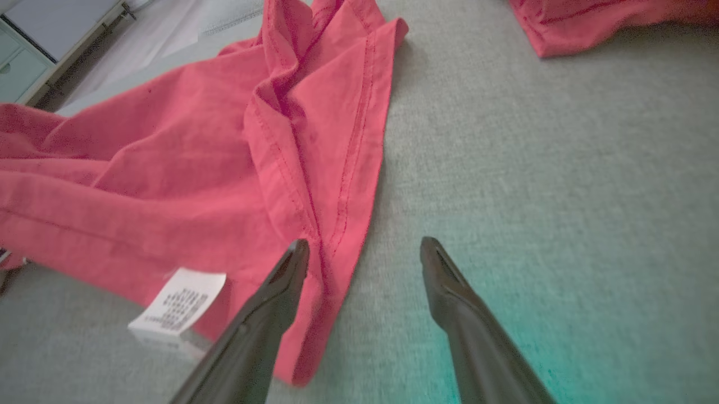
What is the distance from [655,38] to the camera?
13.3 centimetres

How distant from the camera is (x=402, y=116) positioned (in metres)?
0.153

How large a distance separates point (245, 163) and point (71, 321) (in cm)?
14.1

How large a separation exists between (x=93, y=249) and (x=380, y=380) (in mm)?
162

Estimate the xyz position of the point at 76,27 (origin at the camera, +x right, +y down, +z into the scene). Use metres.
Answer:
(-1.934, -1.351, 1.759)

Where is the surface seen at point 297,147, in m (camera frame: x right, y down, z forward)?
(-0.032, -0.041, 0.148)

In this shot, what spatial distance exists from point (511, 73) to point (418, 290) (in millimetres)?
130

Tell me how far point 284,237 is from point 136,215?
0.263ft

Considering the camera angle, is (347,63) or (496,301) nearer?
(496,301)

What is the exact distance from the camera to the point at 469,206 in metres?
0.119

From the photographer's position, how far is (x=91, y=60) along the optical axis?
6.549 ft

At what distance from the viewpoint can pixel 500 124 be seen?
0.439ft

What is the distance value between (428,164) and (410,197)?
2.0cm

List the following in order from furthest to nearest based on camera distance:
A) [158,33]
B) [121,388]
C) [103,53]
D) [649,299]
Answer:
1. [103,53]
2. [158,33]
3. [121,388]
4. [649,299]

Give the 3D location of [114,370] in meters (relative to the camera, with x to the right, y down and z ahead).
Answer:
(-0.124, 0.075, 0.136)

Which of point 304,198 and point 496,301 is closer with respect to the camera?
point 496,301

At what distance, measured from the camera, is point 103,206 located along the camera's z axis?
0.458 feet

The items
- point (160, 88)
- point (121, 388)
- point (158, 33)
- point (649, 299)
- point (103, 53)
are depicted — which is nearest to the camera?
point (649, 299)

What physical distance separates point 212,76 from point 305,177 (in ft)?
0.345

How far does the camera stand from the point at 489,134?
5.23 inches

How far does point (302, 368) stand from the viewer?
0.105 meters

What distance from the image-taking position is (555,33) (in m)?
0.135
